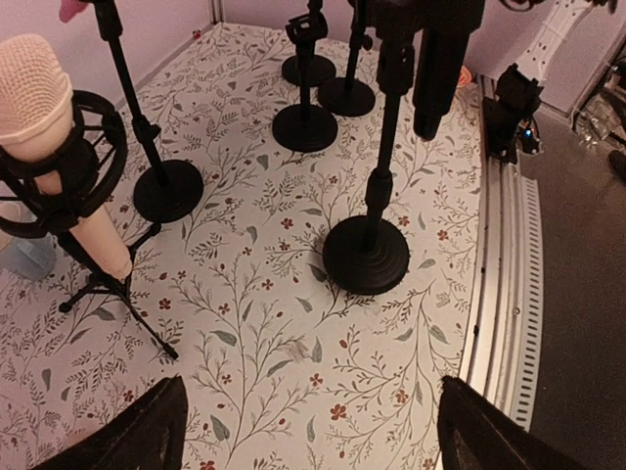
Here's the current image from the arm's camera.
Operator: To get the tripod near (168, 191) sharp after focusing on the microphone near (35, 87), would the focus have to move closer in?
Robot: No.
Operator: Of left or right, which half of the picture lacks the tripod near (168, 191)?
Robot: Right.
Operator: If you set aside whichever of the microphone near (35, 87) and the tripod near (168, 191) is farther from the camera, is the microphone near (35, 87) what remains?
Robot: Yes.
